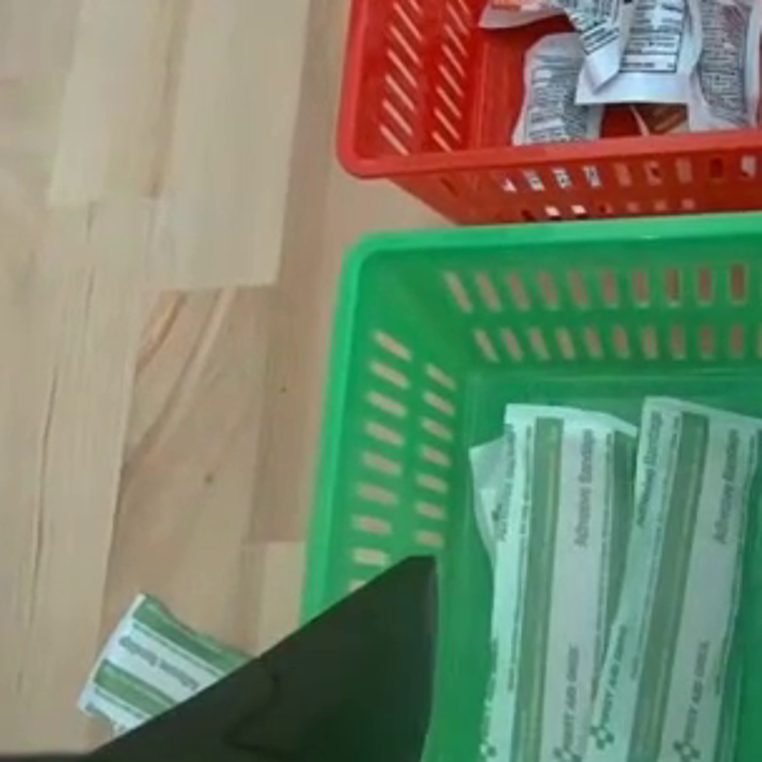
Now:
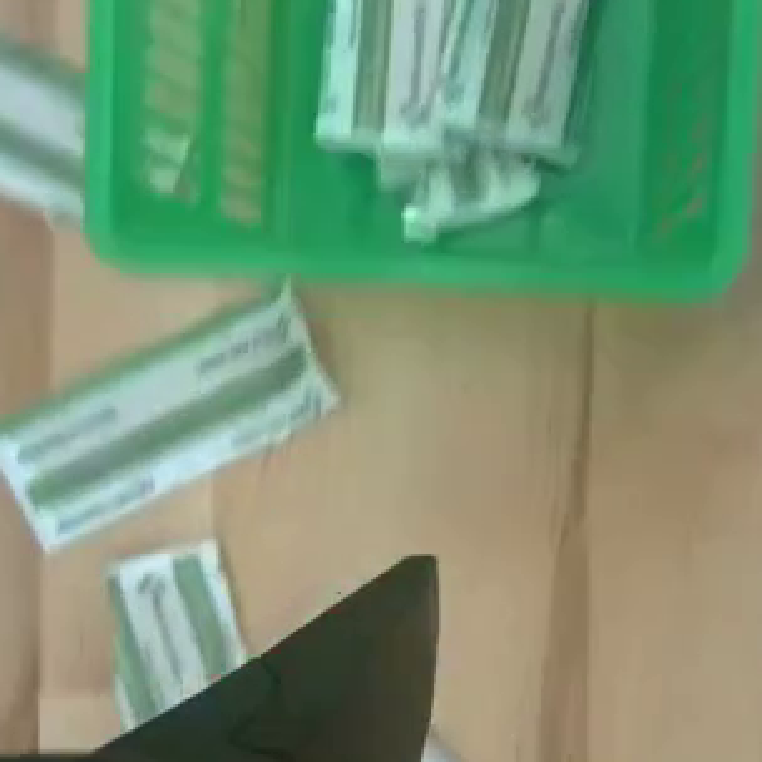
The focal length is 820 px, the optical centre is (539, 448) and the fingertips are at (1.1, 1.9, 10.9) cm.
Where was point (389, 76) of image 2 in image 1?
[544, 724]
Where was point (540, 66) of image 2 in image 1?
[687, 707]
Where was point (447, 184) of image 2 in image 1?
out of view
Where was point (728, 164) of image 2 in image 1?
out of view
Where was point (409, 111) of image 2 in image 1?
[563, 754]
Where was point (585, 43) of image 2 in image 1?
[728, 679]
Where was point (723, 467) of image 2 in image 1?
out of view
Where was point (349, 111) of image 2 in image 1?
[507, 756]
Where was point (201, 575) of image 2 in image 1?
out of view
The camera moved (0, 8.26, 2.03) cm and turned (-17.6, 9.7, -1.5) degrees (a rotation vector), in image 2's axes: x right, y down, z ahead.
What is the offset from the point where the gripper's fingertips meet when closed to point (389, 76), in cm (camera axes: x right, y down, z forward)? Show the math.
In image 1: (544, 724)
Lens distortion: small
Corrected for the turn = (544, 724) rotated by (17.6, -9.7, 1.5) degrees = (403, 462)
Parallax in y = 462 - 76 = 386 px
Pixels from centre = 462 - 448 = 14 px
Depth = (focal length × move down - pixels from centre × move ahead) / parallax = (820 × 8.26 - 14 × 2.03) / 386 = (6773.2 - 28.42) / 386 = 6744.78 / 386 = 17.5 cm
Right of the camera = (x - centre x) × depth / focal length = (389 - 539) × 17.5 / 820 = -3.2 cm
Down from the camera = (y - centre y) × depth / focal length = (76 - 448) × 17.5 / 820 = -7.9 cm
Offset = (right, down, depth) - fingertips = (-3.2, -7.9, 17.5) - (1.1, 1.9, 10.9) = (-4.3, -9.8, 6.6) cm
Between the fingers? no
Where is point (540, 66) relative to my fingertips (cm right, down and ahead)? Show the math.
In image 1: (687, 707)
Lens distortion: small
Corrected for the turn = (687, 707) rotated by (17.6, -9.7, 1.5) degrees = (539, 446)
Parallax in y = 446 - 66 = 380 px
Pixels from centre = 446 - 448 = -2 px
Depth = (focal length × move down - pixels from centre × move ahead) / parallax = (820 × 8.26 - (-2) × 2.03) / 380 = (6773.2 - (-4.06)) / 380 = 6777.26 / 380 = 17.8 cm
Right of the camera = (x - centre x) × depth / focal length = (540 - 539) × 17.8 / 820 = 0.0 cm
Down from the camera = (y - centre y) × depth / focal length = (66 - 448) × 17.8 / 820 = -8.3 cm
Offset = (right, down, depth) - fingertips = (0.0, -8.3, 17.8) - (1.1, 1.9, 10.9) = (-1.1, -10.2, 6.9) cm
Between the fingers? no
